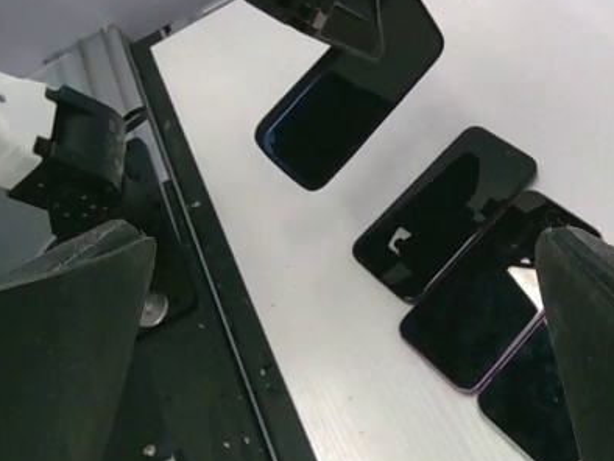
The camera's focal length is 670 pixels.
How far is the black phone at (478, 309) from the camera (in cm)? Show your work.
Physical size ≈ 14.5 cm
Endpoints: (431, 365), (564, 210)
Size in the image = √((564 − 431)² + (365 − 210)²) = 204 px
Distance = focal length × physical size / size in the image = 670 × 14.5 / 204 = 47.6 cm
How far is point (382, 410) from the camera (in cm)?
44.5
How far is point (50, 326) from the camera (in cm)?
10.1
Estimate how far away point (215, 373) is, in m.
0.493
